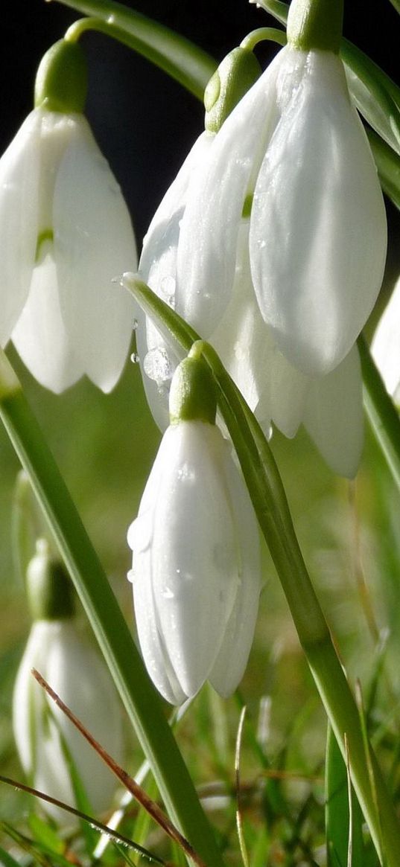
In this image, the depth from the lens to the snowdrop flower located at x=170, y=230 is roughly 11.4 cm.
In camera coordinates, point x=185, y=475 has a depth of 10.6 cm.
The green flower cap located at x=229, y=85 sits 11.4 cm from the camera.
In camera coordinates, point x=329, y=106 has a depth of 10.7 cm.
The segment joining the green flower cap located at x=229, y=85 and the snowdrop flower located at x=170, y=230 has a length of 1.0 cm.
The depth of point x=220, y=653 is 10.9 cm.
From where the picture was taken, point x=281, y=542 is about 10.8 cm away.
